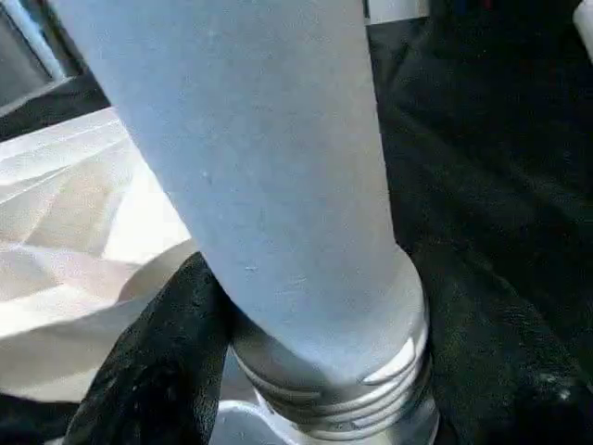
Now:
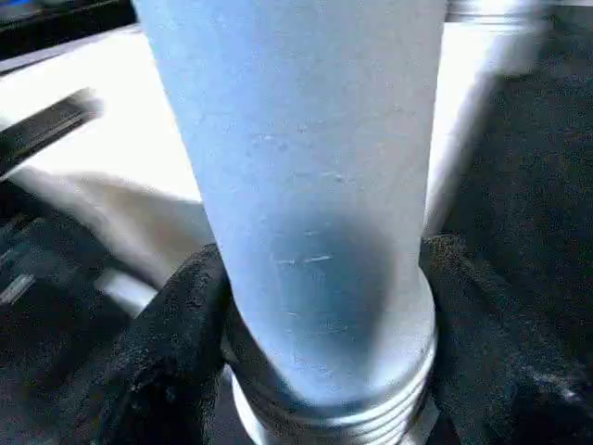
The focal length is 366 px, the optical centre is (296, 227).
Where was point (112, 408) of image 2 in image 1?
on the gripper
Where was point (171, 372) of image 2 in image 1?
on the gripper
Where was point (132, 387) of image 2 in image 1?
on the gripper
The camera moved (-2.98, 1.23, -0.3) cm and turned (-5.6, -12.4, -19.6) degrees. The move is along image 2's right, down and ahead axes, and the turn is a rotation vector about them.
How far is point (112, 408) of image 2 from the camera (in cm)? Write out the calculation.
Match in image 1: it moves with the camera, so can't triangulate
Depth ≈ 5.6 cm
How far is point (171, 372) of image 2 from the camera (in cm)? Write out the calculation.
Match in image 1: it moves with the camera, so can't triangulate
Depth ≈ 6.4 cm
